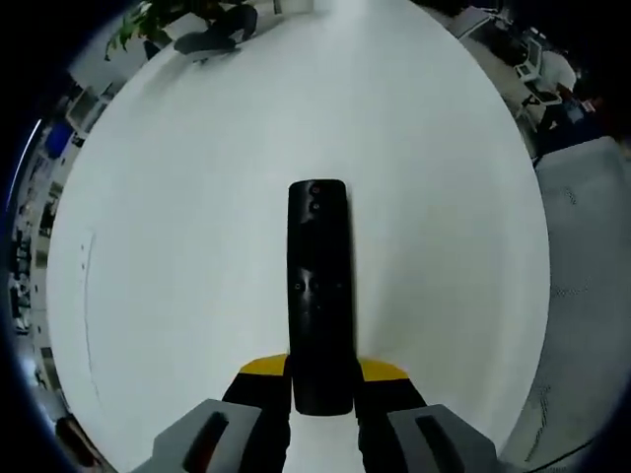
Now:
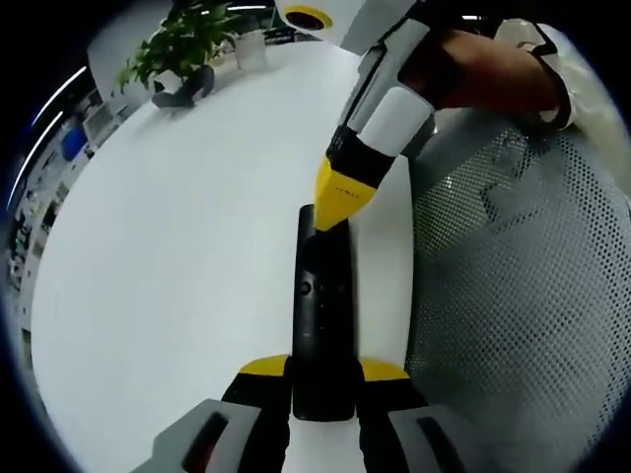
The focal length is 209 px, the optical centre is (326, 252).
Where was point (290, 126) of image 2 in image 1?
[427, 95]
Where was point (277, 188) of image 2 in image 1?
[467, 184]
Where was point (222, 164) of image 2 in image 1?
[375, 131]
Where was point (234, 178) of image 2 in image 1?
[411, 159]
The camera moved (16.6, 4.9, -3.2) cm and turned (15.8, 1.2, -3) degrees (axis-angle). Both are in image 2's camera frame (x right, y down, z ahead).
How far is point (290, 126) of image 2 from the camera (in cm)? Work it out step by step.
Same point in image 1: (427, 95)
Lens distortion: too large to triangulate
Depth ≈ 23.9 cm
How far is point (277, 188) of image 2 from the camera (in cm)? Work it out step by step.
Same point in image 1: (467, 184)
Lens distortion: too large to triangulate
Depth ≈ 18.6 cm
